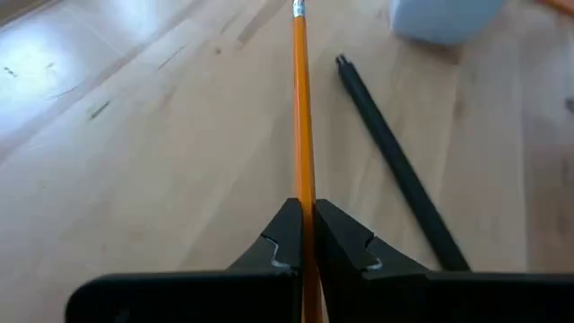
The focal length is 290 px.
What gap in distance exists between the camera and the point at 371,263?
6.2 centimetres

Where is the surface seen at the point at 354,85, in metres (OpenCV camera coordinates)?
(0.038, -0.045, 0.166)

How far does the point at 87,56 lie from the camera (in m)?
0.15

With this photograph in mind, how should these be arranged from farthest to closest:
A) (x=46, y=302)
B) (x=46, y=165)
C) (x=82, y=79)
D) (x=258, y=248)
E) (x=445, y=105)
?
(x=445, y=105) → (x=82, y=79) → (x=46, y=165) → (x=46, y=302) → (x=258, y=248)

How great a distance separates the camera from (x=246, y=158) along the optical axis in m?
0.14

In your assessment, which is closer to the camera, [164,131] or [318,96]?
[164,131]

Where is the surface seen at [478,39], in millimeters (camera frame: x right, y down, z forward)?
(153, -100, 233)

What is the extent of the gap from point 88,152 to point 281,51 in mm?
119

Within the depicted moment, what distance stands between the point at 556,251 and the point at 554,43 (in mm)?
213

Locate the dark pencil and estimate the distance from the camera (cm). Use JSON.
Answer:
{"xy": [394, 166], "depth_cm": 14.4}

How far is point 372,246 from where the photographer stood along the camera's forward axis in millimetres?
69

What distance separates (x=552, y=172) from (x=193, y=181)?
0.642ft

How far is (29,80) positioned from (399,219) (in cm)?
18.8

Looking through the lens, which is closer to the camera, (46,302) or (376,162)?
(46,302)

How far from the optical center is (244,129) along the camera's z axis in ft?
0.47

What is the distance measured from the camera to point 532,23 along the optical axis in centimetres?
26.4

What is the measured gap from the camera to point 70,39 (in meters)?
0.16

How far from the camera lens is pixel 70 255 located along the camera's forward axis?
0.334 feet
